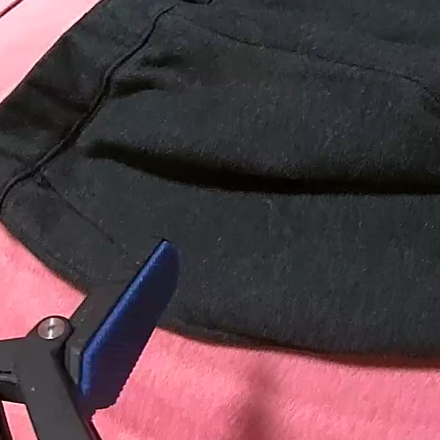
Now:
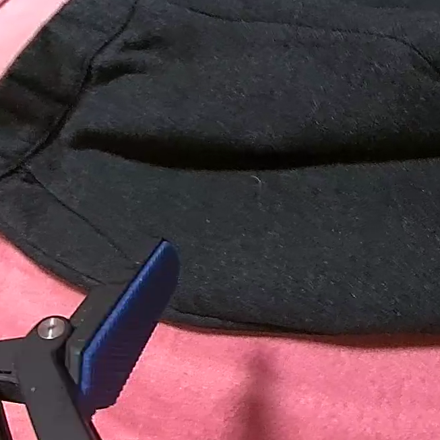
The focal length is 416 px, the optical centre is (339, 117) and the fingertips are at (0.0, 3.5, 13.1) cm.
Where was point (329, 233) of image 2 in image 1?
[334, 259]
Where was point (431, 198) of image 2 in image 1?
[433, 232]
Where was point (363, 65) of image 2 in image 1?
[377, 102]
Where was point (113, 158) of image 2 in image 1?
[128, 170]
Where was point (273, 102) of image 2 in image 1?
[288, 131]
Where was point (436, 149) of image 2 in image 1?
out of view
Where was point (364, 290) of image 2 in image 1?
[364, 314]
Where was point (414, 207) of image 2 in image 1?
[416, 239]
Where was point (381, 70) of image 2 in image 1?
[394, 109]
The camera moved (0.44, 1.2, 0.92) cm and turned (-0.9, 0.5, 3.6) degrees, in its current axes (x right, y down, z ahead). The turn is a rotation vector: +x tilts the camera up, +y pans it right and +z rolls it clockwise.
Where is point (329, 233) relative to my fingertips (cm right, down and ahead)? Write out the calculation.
Match in image 1: (334, 259)
Lens distortion: too large to triangulate
Depth ≈ 17.0 cm
Right of the camera ≈ -0.4 cm
Down from the camera ≈ 4.9 cm
From the fingertips = (right, down, depth) - fingertips = (-0.4, 4.9, 17.0) - (0.0, 3.5, 13.1) = (-0.4, 1.4, 3.9) cm
If I closed now, would that point be between the fingertips? no
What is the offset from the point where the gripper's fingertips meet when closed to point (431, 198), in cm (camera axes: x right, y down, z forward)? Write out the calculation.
Match in image 1: (433, 232)
Lens distortion: too large to triangulate
Depth ≈ 17.5 cm
Right of the camera ≈ 4.0 cm
Down from the camera ≈ 3.5 cm
From the fingertips = (right, down, depth) - fingertips = (4.0, 3.5, 17.5) - (0.0, 3.5, 13.1) = (4.0, 0.0, 4.4) cm
If I closed now, would that point be between the fingertips? no
